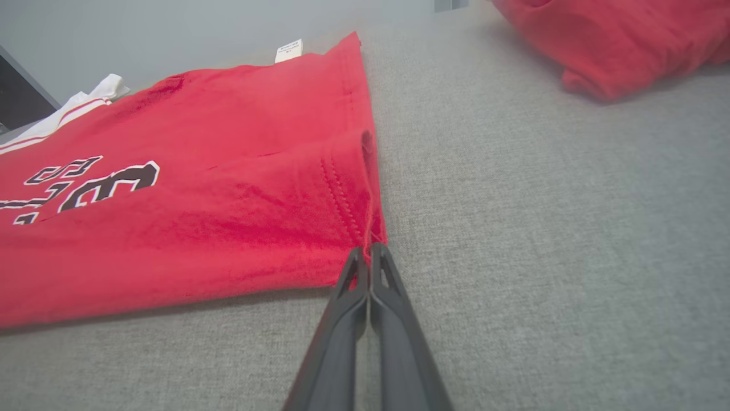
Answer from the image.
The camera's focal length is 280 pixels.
- How far from the camera would you say pixel (499, 303) is in cm?
- Its depth is about 10.3 centimeters.
- How far from the camera would you say pixel (443, 56) is in cm?
- Its depth is about 21.7 centimeters.
- How far from the camera would you say pixel (347, 272) is in cm?
- Its depth is about 8.8 centimeters.
- How far from the camera would you say pixel (291, 100) is in cm?
- Its depth is about 18.9 centimeters.
- How far from the camera would you say pixel (345, 47) is in cm?
- Its depth is about 22.1 centimeters.
- How far from the camera would you say pixel (487, 156) is in cm?
- Its depth is about 14.4 centimeters.
- camera to pixel (640, 305) distance pls
In cm, please.
- Roughly 9.1 centimeters from the viewpoint.
- What is the direct line distance between pixel (347, 272) and pixel (345, 47) in cm?
- Just about 20.6 centimeters.
